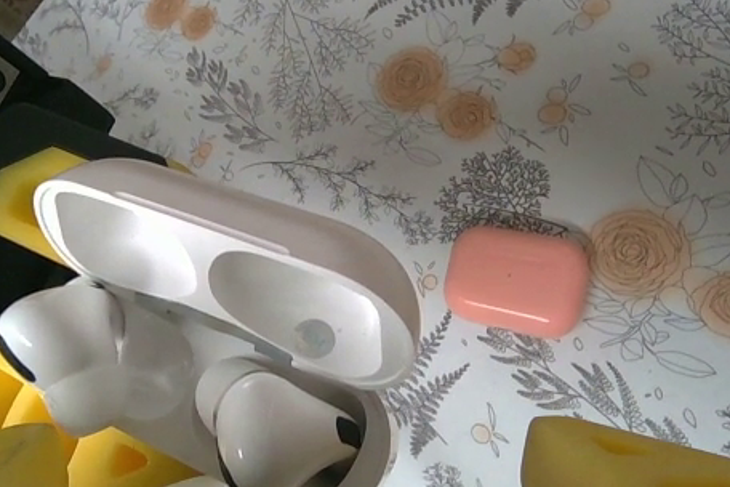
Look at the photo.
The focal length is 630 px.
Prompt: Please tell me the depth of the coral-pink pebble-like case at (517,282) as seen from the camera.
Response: 27.0 cm

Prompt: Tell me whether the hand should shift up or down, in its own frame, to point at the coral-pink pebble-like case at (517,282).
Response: down

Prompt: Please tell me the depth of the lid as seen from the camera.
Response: 8.4 cm

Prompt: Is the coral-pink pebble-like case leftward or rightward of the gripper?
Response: right

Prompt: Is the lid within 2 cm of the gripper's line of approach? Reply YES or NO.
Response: NO

